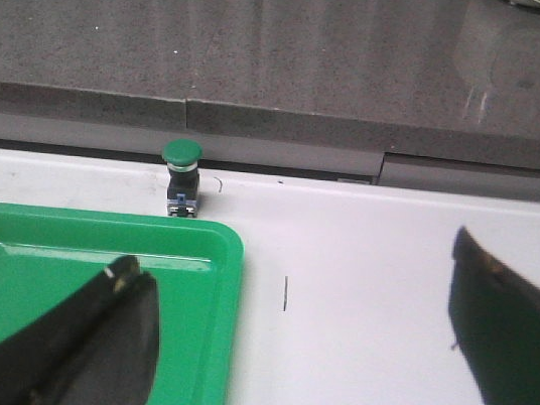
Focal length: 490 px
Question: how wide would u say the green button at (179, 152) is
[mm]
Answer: To fit around the green button at (179, 152), the fingers should spread 36 mm.

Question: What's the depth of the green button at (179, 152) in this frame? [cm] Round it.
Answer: From where the picture was taken, the green button at (179, 152) is about 48 cm away.

